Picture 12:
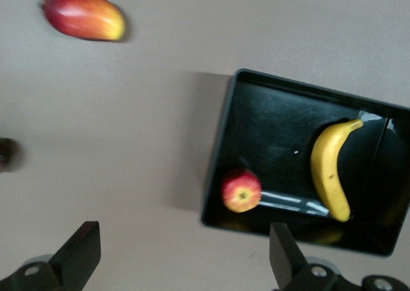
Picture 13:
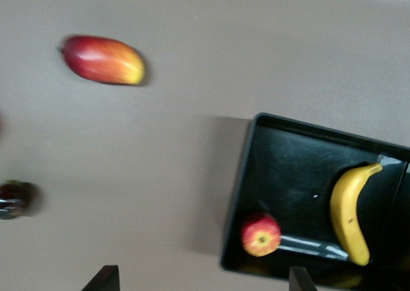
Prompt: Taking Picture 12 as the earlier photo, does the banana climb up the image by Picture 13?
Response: no

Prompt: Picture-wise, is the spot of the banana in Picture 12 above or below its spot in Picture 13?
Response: above

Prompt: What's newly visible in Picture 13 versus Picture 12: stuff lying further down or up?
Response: up

